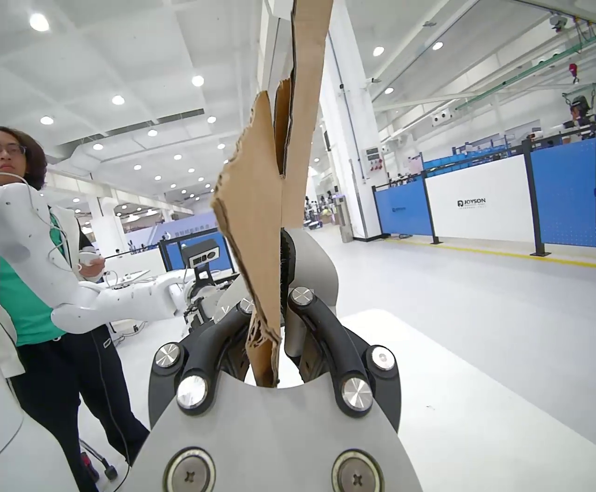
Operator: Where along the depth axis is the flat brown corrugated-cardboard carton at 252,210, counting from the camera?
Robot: Roughly 6.1 centimeters.
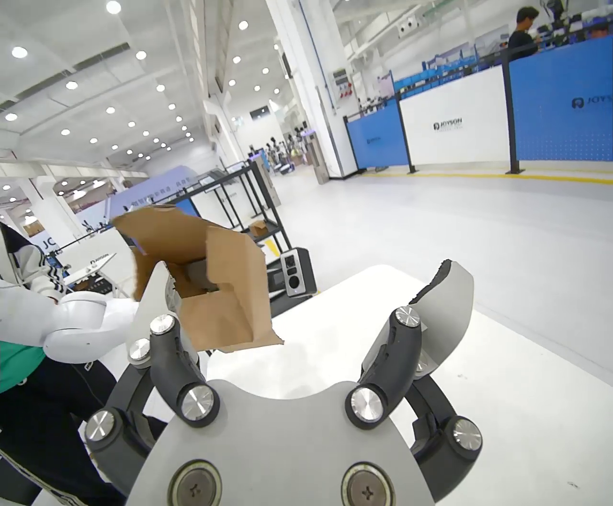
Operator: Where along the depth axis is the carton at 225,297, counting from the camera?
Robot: Roughly 16.7 centimeters.
